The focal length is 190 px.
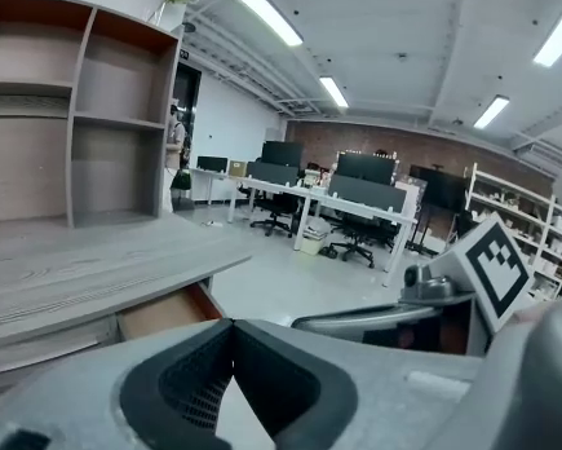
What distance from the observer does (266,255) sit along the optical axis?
227.6 cm

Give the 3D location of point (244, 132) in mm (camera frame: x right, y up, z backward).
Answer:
(-794, 2214, -4333)

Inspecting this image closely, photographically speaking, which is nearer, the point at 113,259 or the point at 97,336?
the point at 97,336

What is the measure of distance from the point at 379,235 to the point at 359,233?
1.164 feet

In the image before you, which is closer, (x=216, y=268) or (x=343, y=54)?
(x=216, y=268)

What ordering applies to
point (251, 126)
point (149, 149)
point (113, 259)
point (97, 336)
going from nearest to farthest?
point (97, 336), point (113, 259), point (149, 149), point (251, 126)

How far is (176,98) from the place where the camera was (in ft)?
9.052

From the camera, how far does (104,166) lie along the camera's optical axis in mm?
412

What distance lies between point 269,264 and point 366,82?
3.614 meters

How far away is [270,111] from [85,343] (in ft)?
18.673

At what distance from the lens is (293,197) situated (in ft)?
10.197

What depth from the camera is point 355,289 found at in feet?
6.500

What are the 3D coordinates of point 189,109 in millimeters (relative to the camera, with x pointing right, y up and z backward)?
(-1619, 2199, -3038)

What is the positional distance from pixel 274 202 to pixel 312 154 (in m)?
2.808

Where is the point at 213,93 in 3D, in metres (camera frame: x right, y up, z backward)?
(-1.233, 2.666, -3.309)

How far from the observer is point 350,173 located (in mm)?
2198

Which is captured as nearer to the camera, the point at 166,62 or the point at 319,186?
the point at 166,62

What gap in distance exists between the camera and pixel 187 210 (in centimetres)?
325.7

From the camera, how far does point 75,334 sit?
0.157 m

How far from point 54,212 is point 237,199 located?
4462 millimetres

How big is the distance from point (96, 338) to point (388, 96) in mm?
4884

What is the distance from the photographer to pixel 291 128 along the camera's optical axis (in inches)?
216.15

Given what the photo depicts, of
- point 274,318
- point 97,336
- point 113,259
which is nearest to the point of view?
point 97,336
